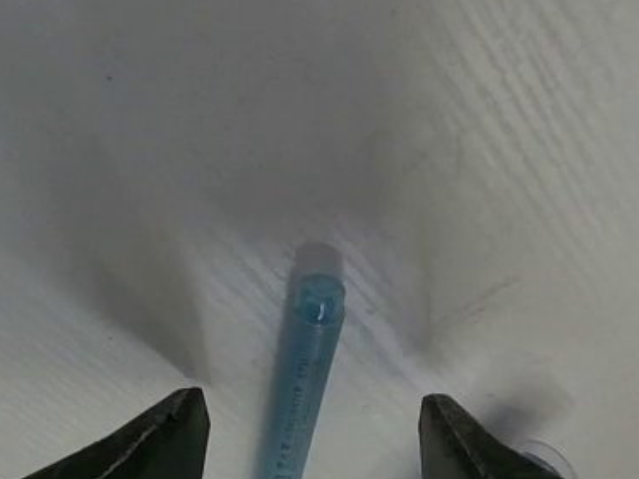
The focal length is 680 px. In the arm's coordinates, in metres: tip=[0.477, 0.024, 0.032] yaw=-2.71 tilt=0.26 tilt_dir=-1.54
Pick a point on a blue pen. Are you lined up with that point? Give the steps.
Blue pen: pixel (316, 310)
Where the gripper would land: (308, 386)
Gap right in the image ≈ 0.002 m
Gap up in the image ≈ 0.021 m
Image right, in the arm's axes = (cos(yaw), sin(yaw)) = (cos(-2.71), sin(-2.71)) = (-0.908, -0.418)
Image up, in the arm's axes = (-sin(yaw), cos(yaw)) = (0.418, -0.908)
Move = gap right × image right + gap up × image up = 0.002 × (-0.908, -0.418) + 0.021 × (0.418, -0.908) = (0.007, -0.020) m
Target = tip + move = (0.477, 0.024) + (0.007, -0.020) = (0.484, 0.004) m
Distance to move = √(0.007² + (-0.020)²) = 0.021 m
Lined up (within 0.02 m)? 0.021 ≥ 0.02, so no
